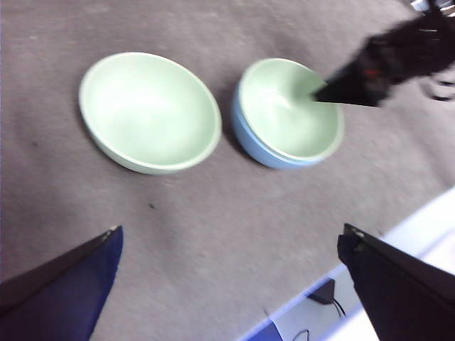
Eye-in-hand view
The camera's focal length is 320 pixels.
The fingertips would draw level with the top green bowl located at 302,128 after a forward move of 33.2 centimetres.
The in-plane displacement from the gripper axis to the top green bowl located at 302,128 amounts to 9.8 centimetres to the right and 3.1 centimetres down.
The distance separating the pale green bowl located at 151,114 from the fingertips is 28.2 centimetres.
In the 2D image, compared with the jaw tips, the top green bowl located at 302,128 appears higher.
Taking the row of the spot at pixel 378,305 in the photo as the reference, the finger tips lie above it.
